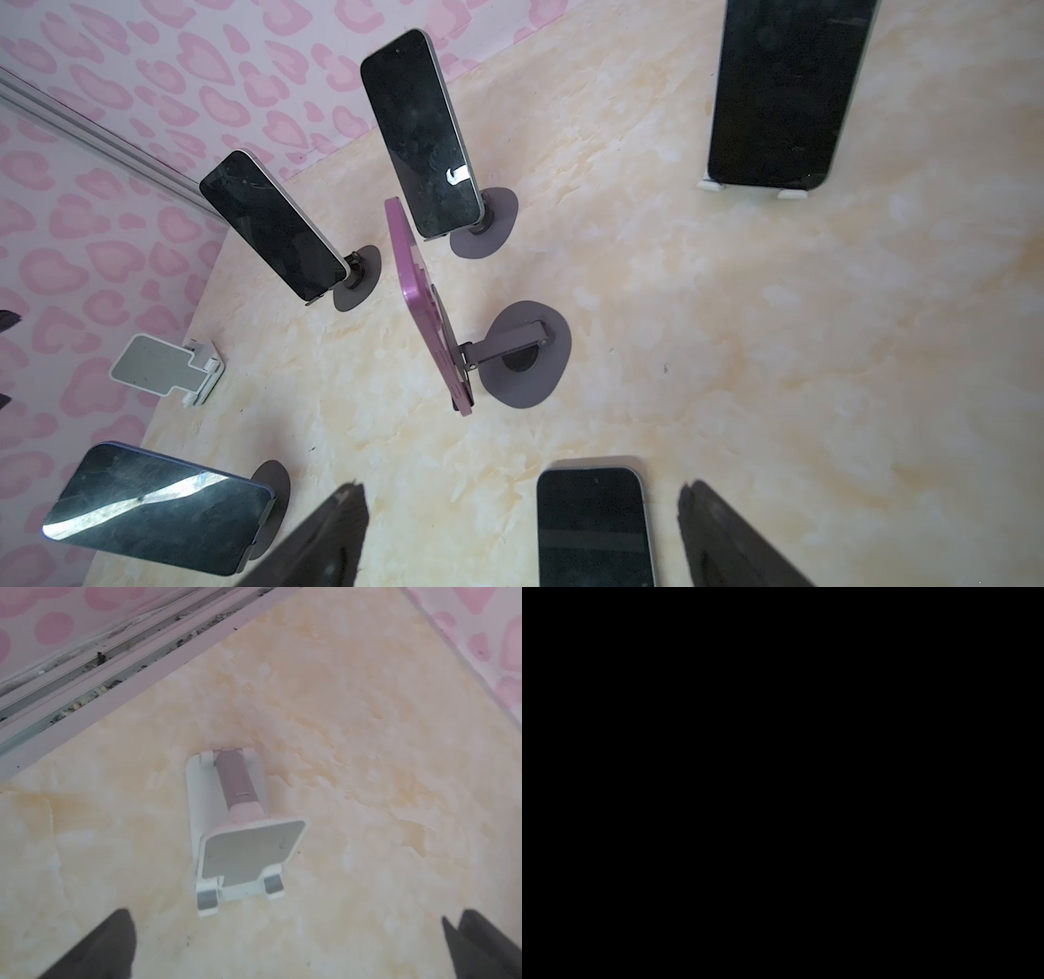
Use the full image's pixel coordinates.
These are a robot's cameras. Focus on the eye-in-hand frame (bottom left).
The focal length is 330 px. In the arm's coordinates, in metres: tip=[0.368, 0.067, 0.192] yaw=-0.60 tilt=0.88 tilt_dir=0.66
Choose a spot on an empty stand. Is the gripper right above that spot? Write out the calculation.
Empty stand: pixel (241, 839)
Spot straight below the gripper: (209, 896)
Gap right in the picture ~ 0.006 m
Gap up in the picture ~ 0.032 m
Picture right, in the arm's axes = (cos(yaw), sin(yaw)) = (cos(-0.60), sin(-0.60)) = (0.825, -0.565)
Picture up, in the arm's axes = (-sin(yaw), cos(yaw)) = (0.565, 0.825)
Move = gap right * picture right + gap up * picture up = 0.006 * (0.825, -0.565) + 0.032 * (0.565, 0.825) = (0.023, 0.023) m
New position = tip + move = (0.368, 0.067) + (0.023, 0.023) = (0.391, 0.090) m
Distance to move = sqrt(0.023**2 + 0.023**2) = 0.033 m
Lined up (within 0.02 m)? 0.033 >= 0.02, so no
